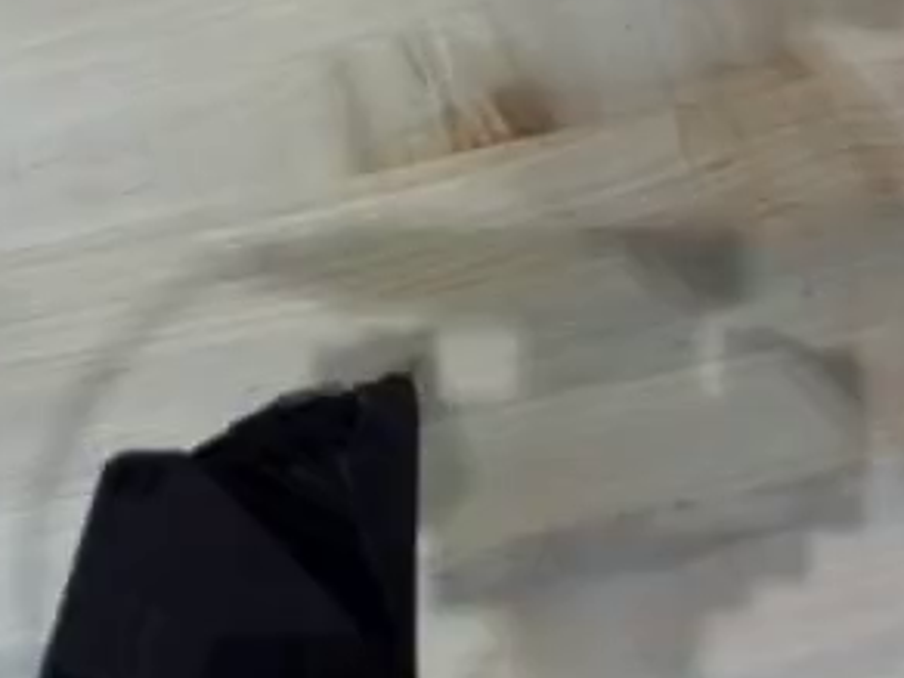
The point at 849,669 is 0 centimeters above the table.
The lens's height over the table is 40 centimeters.
